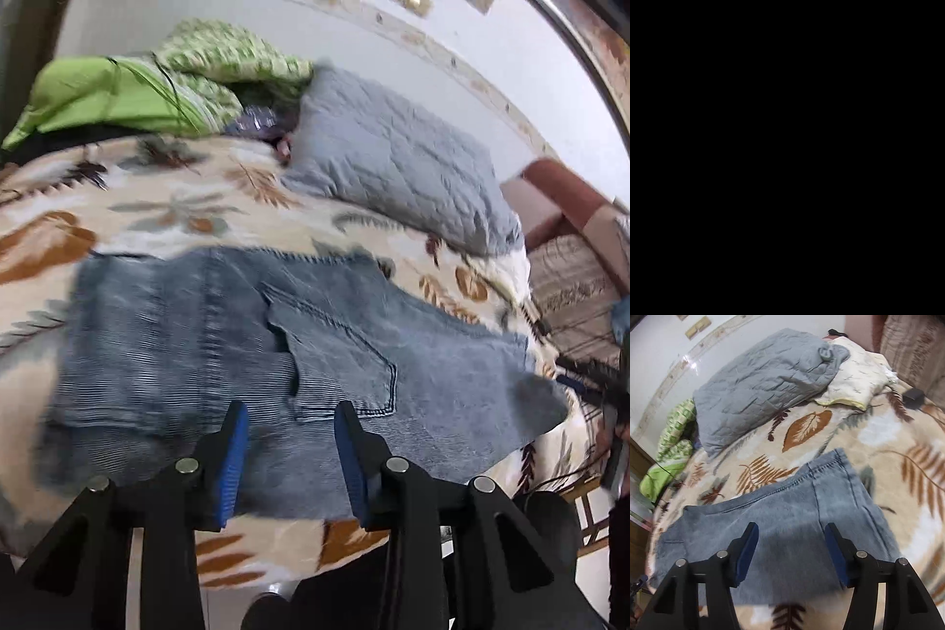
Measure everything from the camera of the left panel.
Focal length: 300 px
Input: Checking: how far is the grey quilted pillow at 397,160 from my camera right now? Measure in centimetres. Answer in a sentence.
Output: The camera is separated from the grey quilted pillow at 397,160 by 54.3 cm.
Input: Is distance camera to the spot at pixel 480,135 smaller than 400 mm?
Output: No.
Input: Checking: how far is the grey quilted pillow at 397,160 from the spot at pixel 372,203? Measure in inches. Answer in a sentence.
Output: The distance separating the grey quilted pillow at 397,160 and the spot at pixel 372,203 is roughly 4.3 in.
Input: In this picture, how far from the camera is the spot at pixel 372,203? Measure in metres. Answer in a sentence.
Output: From the viewpoint of this photo, the spot at pixel 372,203 is 0.579 m away.
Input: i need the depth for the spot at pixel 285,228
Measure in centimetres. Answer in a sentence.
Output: The spot at pixel 285,228 has a depth from the camera of 39.4 cm.
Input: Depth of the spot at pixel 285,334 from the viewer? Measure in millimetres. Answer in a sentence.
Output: Looking through the camera, the spot at pixel 285,334 is about 204 mm away.
